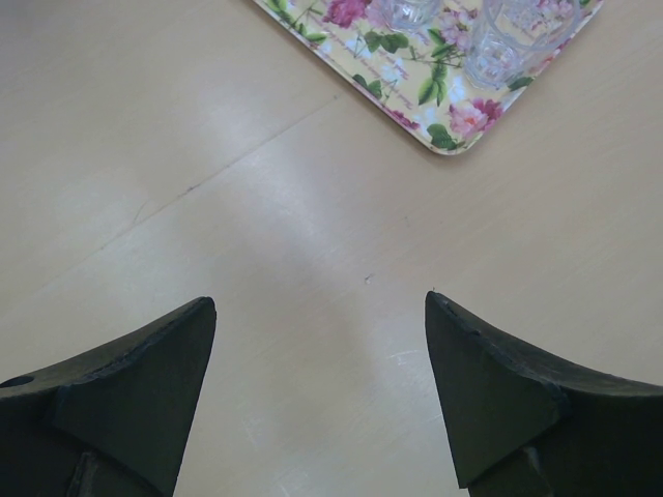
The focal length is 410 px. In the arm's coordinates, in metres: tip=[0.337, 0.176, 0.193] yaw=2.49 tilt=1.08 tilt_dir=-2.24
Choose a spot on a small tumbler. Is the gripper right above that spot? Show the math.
Small tumbler: pixel (516, 33)
Going straight down, the gripper lands at: (324, 322)
Error right in the image ≈ 0.165 m
Error up in the image ≈ 0.238 m
Image right, in the arm's axes = (cos(yaw), sin(yaw)) = (cos(2.49), sin(2.49)) = (-0.795, 0.606)
Image up, in the arm's axes = (-sin(yaw), cos(yaw)) = (-0.606, -0.795)
Move = error right * image right + error up * image up = 0.165 * (-0.795, 0.606) + 0.238 * (-0.606, -0.795) = (-0.275, -0.089) m
New position = tip + move = (0.337, 0.176) + (-0.275, -0.089) = (0.062, 0.087) m
Length of the move = sqrt((-0.275)^2 + (-0.089)^2) = 0.289 m
Lined up (within 0.02 m)? 0.289 >= 0.02, so no
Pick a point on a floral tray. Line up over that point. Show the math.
Floral tray: pixel (408, 72)
Going straight down, the gripper lands at: (324, 322)
Error right in the image ≈ 0.072 m
Error up in the image ≈ 0.202 m
Image right, in the arm's axes = (cos(yaw), sin(yaw)) = (cos(2.49), sin(2.49)) = (-0.795, 0.606)
Image up, in the arm's axes = (-sin(yaw), cos(yaw)) = (-0.606, -0.795)
Move = error right * image right + error up * image up = 0.072 * (-0.795, 0.606) + 0.202 * (-0.606, -0.795) = (-0.180, -0.117) m
New position = tip + move = (0.337, 0.176) + (-0.180, -0.117) = (0.157, 0.059) m
Length of the move = sqrt((-0.180)^2 + (-0.117)^2) = 0.215 m
Lined up to begin with (within 0.02 m)? 0.215 >= 0.02, so no
